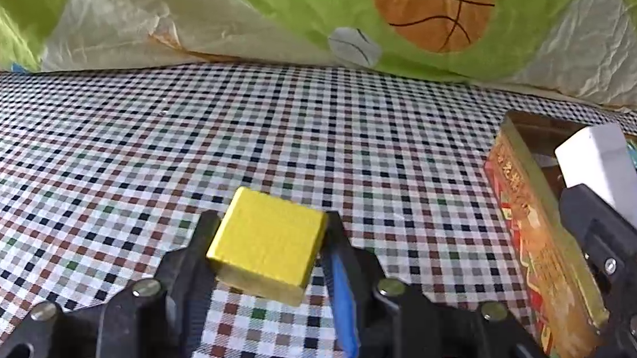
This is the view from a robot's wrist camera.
[request] I'd like the distance from the camera to the small yellow wooden block.
[reply] Close to 0.092 meters.
[request] I'd like the distance from the camera to the checked cloth seen at (x=55, y=187).
[reply] Close to 0.223 meters.
[request] gripper aperture needed for the small yellow wooden block?
[reply] Something like 0.028 meters.
